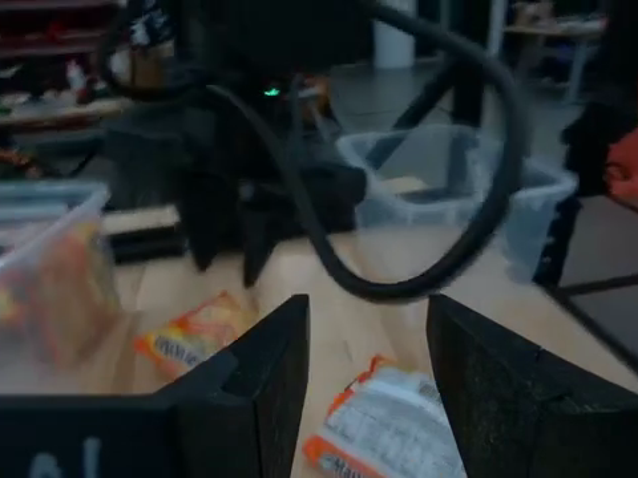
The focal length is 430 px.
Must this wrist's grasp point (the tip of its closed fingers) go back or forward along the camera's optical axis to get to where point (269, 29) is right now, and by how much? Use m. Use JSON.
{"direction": "forward", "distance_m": 0.076}

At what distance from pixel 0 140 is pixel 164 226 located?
8.506ft

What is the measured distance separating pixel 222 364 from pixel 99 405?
35 mm

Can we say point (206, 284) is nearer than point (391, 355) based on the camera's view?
No

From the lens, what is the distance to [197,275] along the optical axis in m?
0.57

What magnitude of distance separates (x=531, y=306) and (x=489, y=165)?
219 millimetres

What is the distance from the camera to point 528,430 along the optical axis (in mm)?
60

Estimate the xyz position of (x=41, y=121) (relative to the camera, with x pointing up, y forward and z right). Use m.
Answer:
(0.637, 2.383, -1.502)

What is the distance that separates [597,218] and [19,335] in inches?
107.35

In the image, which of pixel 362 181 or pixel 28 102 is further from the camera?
pixel 28 102

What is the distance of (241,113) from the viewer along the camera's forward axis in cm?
24.7

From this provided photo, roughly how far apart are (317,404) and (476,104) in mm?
458

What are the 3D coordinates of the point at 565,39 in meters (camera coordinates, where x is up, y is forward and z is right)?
(2.196, 4.596, 2.708)

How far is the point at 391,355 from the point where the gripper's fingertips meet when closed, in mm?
332

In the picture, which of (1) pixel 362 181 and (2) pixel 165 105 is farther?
(1) pixel 362 181

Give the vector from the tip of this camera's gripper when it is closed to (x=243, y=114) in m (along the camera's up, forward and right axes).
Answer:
(0.091, 0.139, -0.057)

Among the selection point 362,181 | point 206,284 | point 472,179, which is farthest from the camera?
point 472,179

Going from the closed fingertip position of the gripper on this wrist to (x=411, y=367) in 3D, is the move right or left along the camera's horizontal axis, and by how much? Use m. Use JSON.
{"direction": "right", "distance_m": 0.074}

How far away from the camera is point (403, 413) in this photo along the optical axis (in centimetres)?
31.9

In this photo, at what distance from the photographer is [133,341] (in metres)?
0.47

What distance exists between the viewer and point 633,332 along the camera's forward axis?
1.56 meters

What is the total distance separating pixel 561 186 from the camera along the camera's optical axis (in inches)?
15.24

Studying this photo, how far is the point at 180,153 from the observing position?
0.22 m

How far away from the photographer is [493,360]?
0.228 feet

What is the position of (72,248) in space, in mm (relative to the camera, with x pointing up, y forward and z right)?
(-10, 413, -232)

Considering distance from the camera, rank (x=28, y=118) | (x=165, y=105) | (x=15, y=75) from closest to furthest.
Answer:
(x=165, y=105)
(x=28, y=118)
(x=15, y=75)

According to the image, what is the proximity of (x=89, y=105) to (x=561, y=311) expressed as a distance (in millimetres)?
2700
